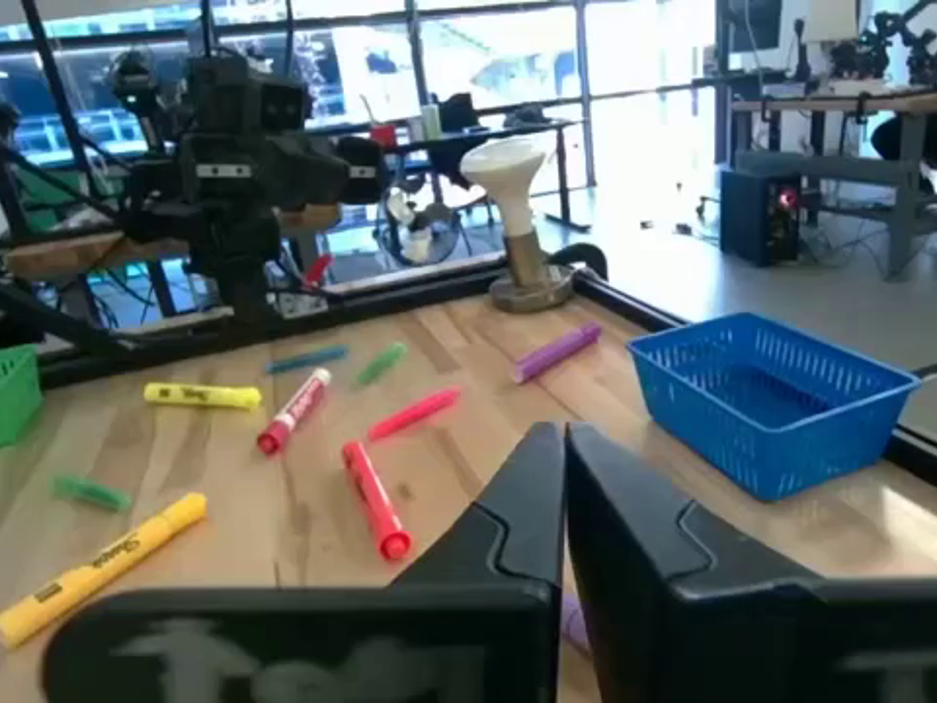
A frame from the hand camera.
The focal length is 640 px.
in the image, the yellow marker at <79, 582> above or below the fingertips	Below.
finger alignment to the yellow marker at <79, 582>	Left 24.8 centimeters; down 18.8 centimeters.
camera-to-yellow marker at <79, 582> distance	34.5 centimeters.
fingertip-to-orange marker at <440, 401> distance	41.6 centimeters.
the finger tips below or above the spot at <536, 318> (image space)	Below.
